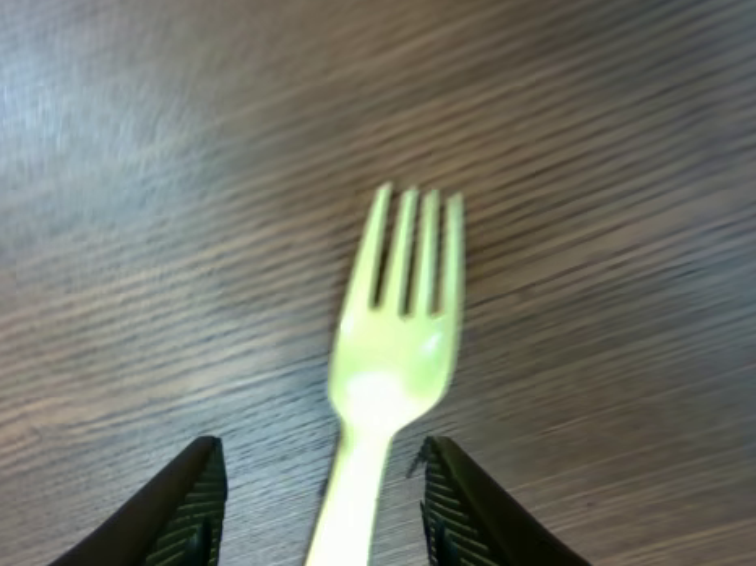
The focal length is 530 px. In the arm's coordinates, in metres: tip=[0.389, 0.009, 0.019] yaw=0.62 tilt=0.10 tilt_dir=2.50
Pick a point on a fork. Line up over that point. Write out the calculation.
Fork: pixel (395, 354)
Spot straight below the gripper: (328, 383)
Offset right in the picture: about 0.015 m
Offset up in the picture: about 0.009 m
Picture right, in the arm's axes = (cos(yaw), sin(yaw)) = (cos(0.62), sin(0.62)) = (0.814, 0.581)
Picture up, in the arm's axes = (-sin(yaw), cos(yaw)) = (-0.581, 0.814)
Move = offset right * picture right + offset up * picture up = 0.015 * (0.814, 0.581) + 0.009 * (-0.581, 0.814) = (0.007, 0.016) m
New position = tip + move = (0.389, 0.009) + (0.007, 0.016) = (0.396, 0.025) m
Length of the move = sqrt(0.007^2 + 0.016^2) = 0.017 m
Lined up before moving (within 0.02 m)? 0.017 < 0.02, so yes
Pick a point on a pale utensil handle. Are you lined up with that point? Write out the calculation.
Pale utensil handle: pixel (362, 484)
Spot straight below the gripper: (328, 383)
Offset right in the picture: about 0.009 m
Offset up in the picture: about -0.030 m
Picture right, in the arm's axes = (cos(yaw), sin(yaw)) = (cos(0.62), sin(0.62)) = (0.814, 0.581)
Picture up, in the arm's axes = (-sin(yaw), cos(yaw)) = (-0.581, 0.814)
Move = offset right * picture right + offset up * picture up = 0.009 * (0.814, 0.581) + (-0.030) * (-0.581, 0.814) = (0.025, -0.019) m
New position = tip + move = (0.389, 0.009) + (0.025, -0.019) = (0.414, -0.010) m
Length of the move = sqrt(0.025^2 + (-0.019)^2) = 0.031 m
Lined up (within 0.02 m)? 0.031 >= 0.02, so no
